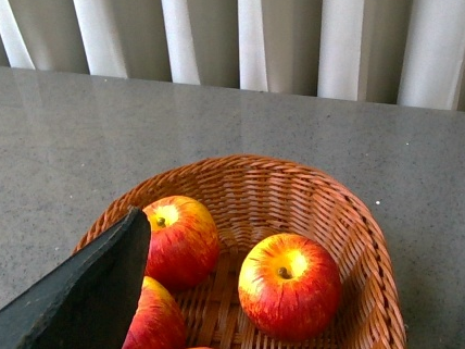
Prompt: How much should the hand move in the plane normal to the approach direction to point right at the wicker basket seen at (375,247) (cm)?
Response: right 6.1, down 16.6

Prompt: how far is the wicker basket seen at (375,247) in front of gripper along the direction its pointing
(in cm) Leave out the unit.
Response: 16.0

